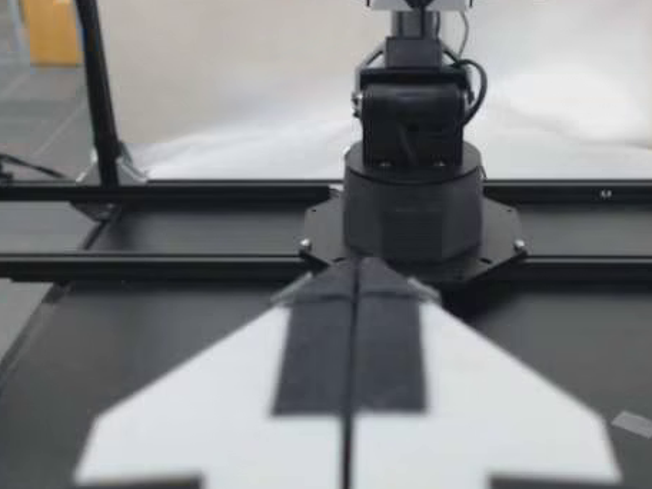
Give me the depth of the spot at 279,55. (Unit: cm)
roughly 101.1 centimeters
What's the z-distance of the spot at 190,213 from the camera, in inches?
roughly 38.5 inches
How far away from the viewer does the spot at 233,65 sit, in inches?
roughly 40.1 inches
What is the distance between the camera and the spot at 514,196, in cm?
roughly 92.6 centimeters
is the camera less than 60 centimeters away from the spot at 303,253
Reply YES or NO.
NO
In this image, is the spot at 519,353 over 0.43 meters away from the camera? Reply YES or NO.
YES
